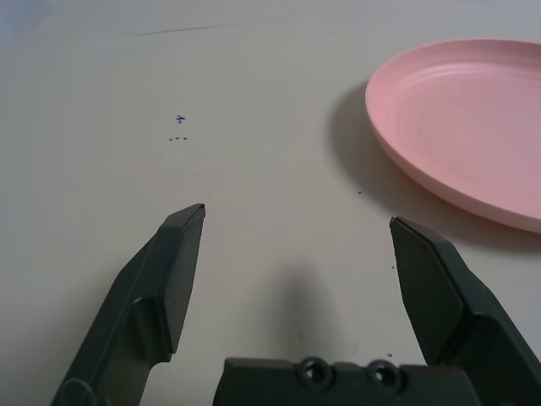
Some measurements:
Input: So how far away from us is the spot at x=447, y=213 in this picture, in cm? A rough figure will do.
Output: Along the camera's viewing axis, the spot at x=447, y=213 is 19 cm out.
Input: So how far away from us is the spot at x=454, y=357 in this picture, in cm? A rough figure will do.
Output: Along the camera's viewing axis, the spot at x=454, y=357 is 8 cm out.
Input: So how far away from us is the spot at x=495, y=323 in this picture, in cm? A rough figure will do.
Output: Along the camera's viewing axis, the spot at x=495, y=323 is 7 cm out.
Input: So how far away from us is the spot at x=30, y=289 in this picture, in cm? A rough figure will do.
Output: Along the camera's viewing axis, the spot at x=30, y=289 is 18 cm out.
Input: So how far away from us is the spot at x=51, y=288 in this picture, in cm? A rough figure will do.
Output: Along the camera's viewing axis, the spot at x=51, y=288 is 18 cm out.
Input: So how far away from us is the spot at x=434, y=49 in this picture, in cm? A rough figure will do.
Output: Along the camera's viewing axis, the spot at x=434, y=49 is 25 cm out.
